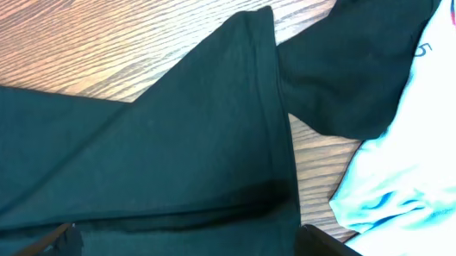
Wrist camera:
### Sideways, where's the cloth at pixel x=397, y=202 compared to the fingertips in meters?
0.17 m right

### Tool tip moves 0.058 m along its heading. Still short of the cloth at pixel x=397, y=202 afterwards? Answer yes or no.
Yes

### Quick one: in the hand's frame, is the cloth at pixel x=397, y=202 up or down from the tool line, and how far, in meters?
0.07 m down

